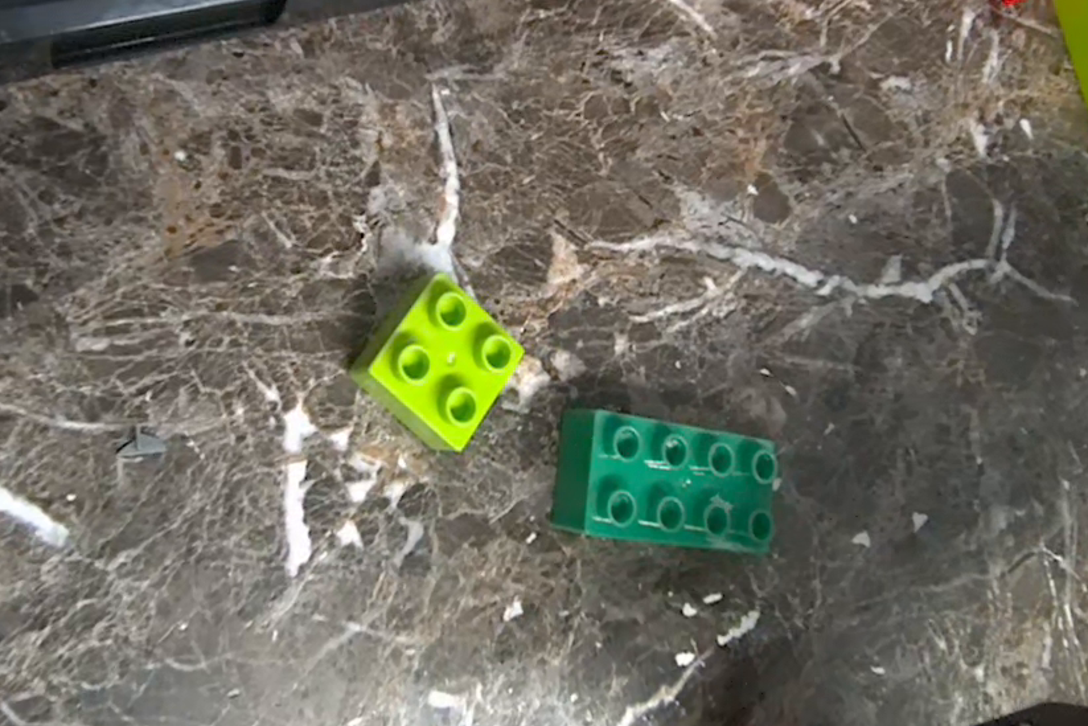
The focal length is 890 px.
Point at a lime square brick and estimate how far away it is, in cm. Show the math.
Location: (438, 364)
Edges: (386, 315), (489, 407)
Span in the image = sqrt((489 - 386)^2 + (407 - 315)^2) = 138 px
Real span: about 3.5 cm
Distance from the camera = focal length * real span / span in the image = 890 * 3.5 / 138 = 22.6 cm
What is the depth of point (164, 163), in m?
0.223
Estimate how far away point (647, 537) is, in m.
0.248
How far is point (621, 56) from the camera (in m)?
0.286
